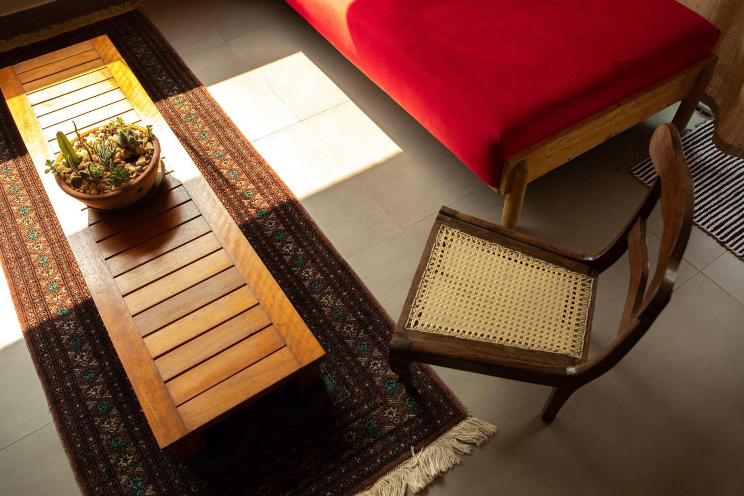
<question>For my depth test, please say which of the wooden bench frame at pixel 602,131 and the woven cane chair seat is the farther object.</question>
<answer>Farther: the wooden bench frame</answer>
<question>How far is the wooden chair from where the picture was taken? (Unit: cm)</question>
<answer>It's about 173 cm away.</answer>
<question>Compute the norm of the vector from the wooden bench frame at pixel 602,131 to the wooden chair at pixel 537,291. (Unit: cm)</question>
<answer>Straight line: 66 cm.</answer>
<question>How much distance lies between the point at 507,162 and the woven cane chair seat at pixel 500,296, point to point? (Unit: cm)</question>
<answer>It's about 45 cm.</answer>
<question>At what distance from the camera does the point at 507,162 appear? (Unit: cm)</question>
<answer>I'd say 203 cm.</answer>
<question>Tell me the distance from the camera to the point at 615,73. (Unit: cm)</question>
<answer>207 cm or so.</answer>
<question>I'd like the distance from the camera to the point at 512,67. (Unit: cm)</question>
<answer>209 cm.</answer>
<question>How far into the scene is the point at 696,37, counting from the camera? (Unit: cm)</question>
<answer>I'd say 215 cm.</answer>
